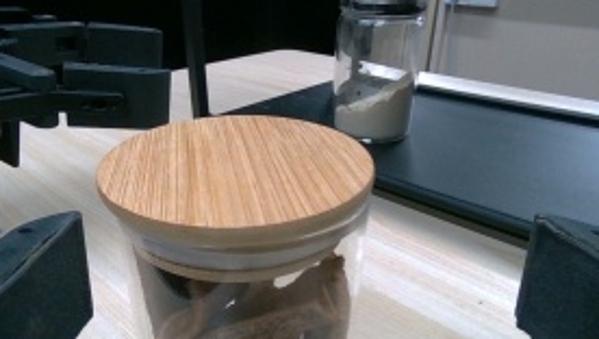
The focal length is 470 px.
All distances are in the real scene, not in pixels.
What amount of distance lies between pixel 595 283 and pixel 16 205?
0.289 m

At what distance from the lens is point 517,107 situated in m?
0.411

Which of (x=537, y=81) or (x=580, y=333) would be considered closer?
(x=580, y=333)

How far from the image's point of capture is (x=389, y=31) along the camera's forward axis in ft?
1.019

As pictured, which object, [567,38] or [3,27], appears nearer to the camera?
[3,27]

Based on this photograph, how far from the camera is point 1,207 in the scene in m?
0.267

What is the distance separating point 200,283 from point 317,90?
0.383 meters

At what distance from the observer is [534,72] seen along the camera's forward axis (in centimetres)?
161.4

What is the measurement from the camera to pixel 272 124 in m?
0.140

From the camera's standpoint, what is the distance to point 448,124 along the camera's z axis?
0.383 m

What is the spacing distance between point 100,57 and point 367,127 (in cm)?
18.0

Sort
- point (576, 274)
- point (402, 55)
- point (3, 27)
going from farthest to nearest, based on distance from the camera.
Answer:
point (402, 55), point (3, 27), point (576, 274)

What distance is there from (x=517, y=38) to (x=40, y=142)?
1593 mm

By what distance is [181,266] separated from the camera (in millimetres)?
95

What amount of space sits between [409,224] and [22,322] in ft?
0.744

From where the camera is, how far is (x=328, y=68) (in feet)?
2.012

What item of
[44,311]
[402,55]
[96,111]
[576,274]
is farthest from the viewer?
[402,55]

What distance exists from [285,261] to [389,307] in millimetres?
117

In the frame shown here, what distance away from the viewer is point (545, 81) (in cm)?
160.4

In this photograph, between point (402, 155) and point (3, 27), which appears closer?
point (3, 27)

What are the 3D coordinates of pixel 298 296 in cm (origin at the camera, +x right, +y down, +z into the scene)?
(0.0, 2.8, 10.3)

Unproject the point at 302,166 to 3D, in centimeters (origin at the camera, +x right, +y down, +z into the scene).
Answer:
(0.1, -0.1, 11.4)

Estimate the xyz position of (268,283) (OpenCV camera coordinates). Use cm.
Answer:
(-0.7, 2.4, 9.8)
